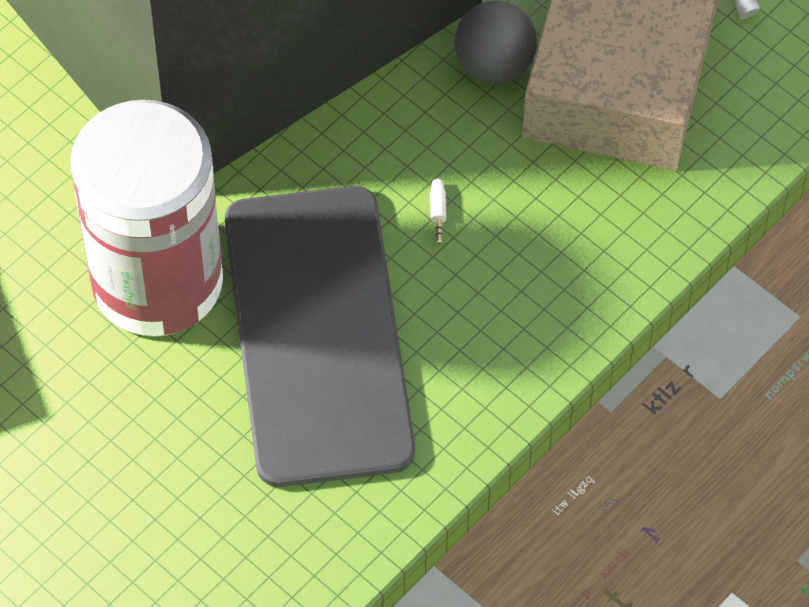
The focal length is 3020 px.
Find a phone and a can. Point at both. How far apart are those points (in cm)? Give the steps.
Phone: at (318, 337), depth: about 149.5 cm
Can: at (148, 216), depth: about 139.9 cm
Offset in the image plane: about 9.5 cm
Depth offset = 149.5 - 139.9 = 9.6 cm
Straight-line distance = sqrt(offset in the image plane^2 + depth offset^2) = sqrt(9.5^2 + 9.6^2) = 13.5 cm
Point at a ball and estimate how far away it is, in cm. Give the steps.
Pixel: (495, 42)
Opposite edges: (466, 12), (524, 70)
Span in the image = sqrt((524 - 466)^2 + (70 - 12)^2) = 82 px
Actual span: about 4.2 cm
Depth = focal length * actual span / span in the image = 3020 * 4.2 / 82 = 154.7 cm
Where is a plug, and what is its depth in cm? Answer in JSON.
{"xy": [438, 208], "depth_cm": 153.1}
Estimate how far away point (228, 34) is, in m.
1.455
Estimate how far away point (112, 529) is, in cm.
145.2
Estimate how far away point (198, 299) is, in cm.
148.4
